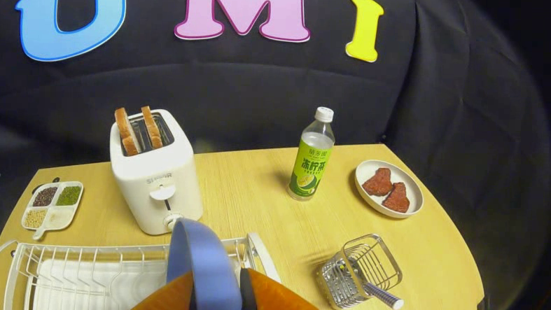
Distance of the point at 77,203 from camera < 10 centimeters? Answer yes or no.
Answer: no
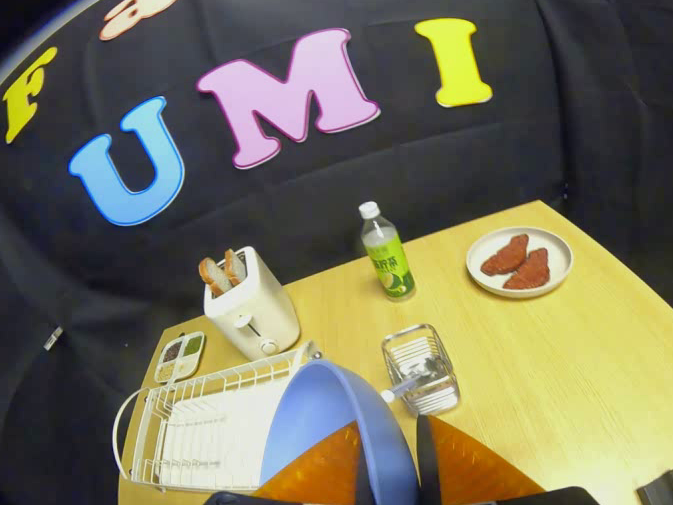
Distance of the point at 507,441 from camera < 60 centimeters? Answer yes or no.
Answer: yes
